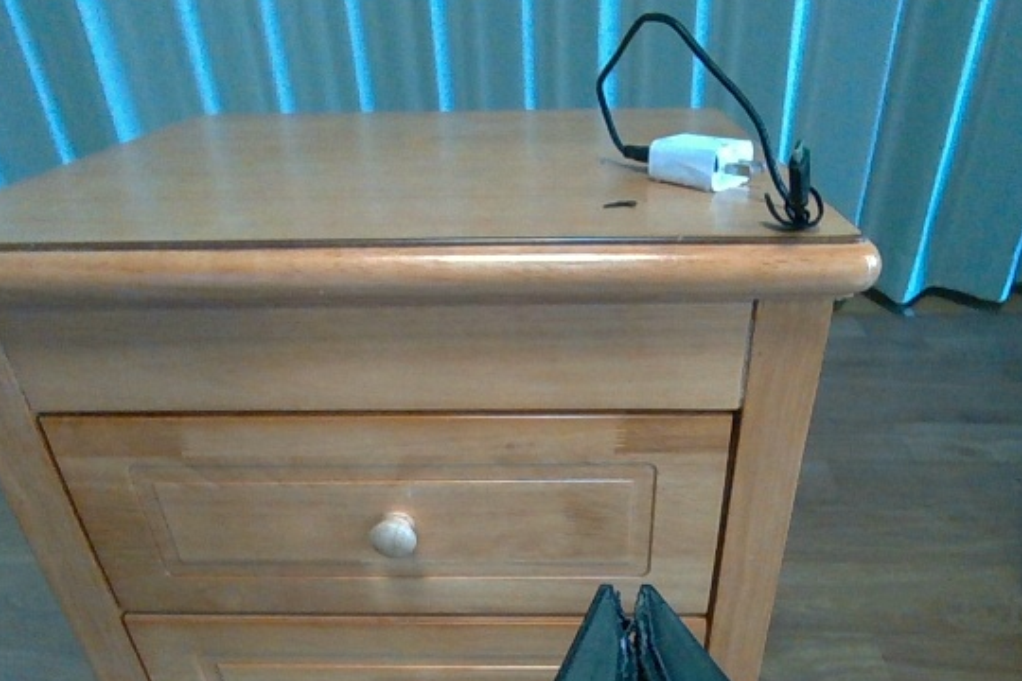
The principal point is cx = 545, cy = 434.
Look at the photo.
**Question:** Estimate where the round knob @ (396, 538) is relative to the camera in 3D, returning x, y, z in centimeters with axes x right, y down, z forward.
**Answer:** (-8.3, 5.7, 41.7)

